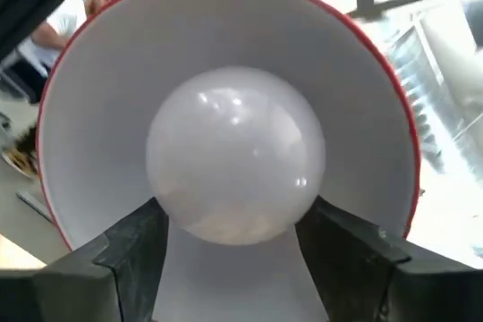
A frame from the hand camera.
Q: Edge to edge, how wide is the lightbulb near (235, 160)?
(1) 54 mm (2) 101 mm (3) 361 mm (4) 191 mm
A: 1
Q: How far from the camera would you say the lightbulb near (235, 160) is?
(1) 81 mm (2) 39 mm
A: 1
